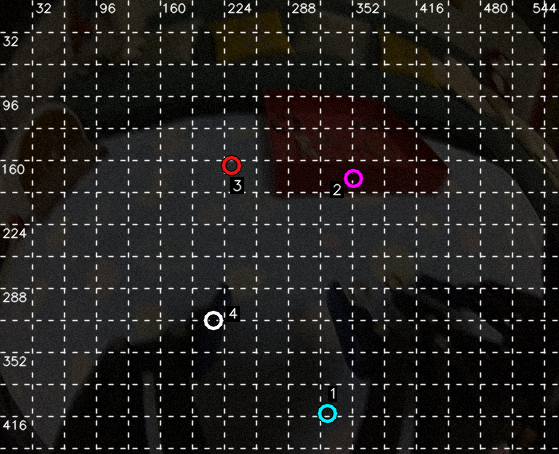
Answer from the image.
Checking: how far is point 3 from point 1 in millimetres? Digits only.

287

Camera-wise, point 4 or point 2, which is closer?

point 4

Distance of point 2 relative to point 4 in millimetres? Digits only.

198

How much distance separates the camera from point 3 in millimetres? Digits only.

269

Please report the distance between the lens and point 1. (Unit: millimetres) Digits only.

116

